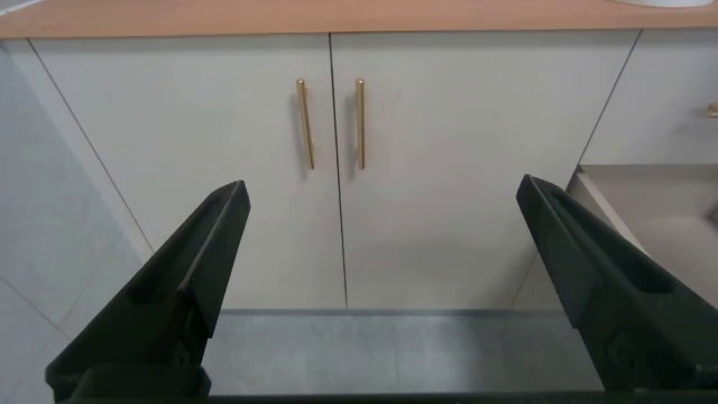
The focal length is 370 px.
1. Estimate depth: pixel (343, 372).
Estimated at 34.6 inches.
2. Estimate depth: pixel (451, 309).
Estimated at 38.1 inches.
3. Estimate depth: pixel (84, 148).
Estimated at 22.7 inches.
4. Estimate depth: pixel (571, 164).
Estimated at 23.5 inches.
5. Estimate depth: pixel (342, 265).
Estimated at 30.6 inches.
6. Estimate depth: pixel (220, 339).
Estimated at 36.9 inches.
